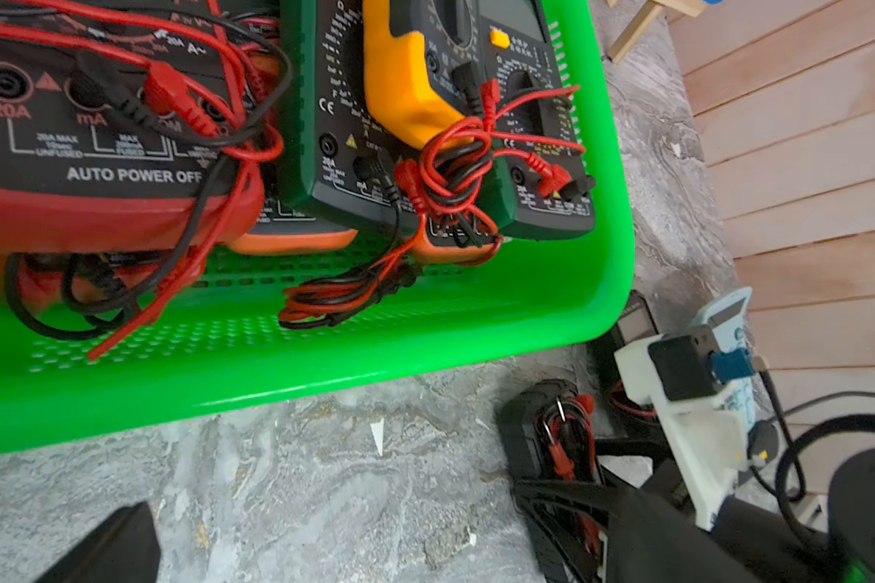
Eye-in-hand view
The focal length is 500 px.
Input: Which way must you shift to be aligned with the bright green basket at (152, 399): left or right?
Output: left
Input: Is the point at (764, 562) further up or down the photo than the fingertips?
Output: down
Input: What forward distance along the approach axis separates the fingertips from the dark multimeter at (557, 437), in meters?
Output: 0.174
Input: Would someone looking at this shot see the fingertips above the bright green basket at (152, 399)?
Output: no
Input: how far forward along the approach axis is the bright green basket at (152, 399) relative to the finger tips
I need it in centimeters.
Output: 4.7
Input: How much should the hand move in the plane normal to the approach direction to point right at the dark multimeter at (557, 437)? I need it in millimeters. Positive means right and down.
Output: (112, 169)
